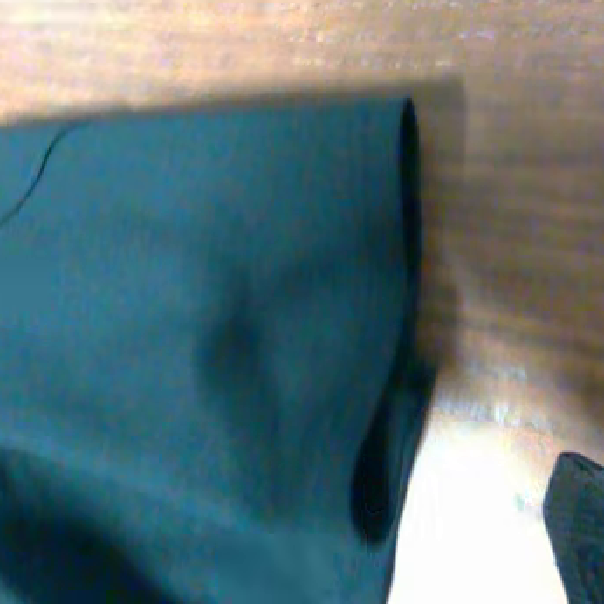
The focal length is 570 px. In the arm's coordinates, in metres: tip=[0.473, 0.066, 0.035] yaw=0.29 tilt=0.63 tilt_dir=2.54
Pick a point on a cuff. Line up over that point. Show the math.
Cuff: pixel (151, 327)
Going straight down, the gripper lands at: (337, 448)
Gap right in the image ≈ -0.051 m
Gap up in the image ≈ 0.027 m
Image right, in the arm's axes = (cos(yaw), sin(yaw)) = (cos(0.29), sin(0.29)) = (0.958, 0.286)
Image up, in the arm's axes = (-sin(yaw), cos(yaw)) = (-0.286, 0.958)
Move = gap right * image right + gap up * image up = -0.051 * (0.958, 0.286) + 0.027 * (-0.286, 0.958) = (-0.057, 0.011) m
Target = tip + move = (0.473, 0.066) + (-0.057, 0.011) = (0.416, 0.077) m
Distance to move = sqrt((-0.057)^2 + 0.011^2) = 0.058 m
Lined up to begin with (within 0.02 m)? 0.058 >= 0.02, so no
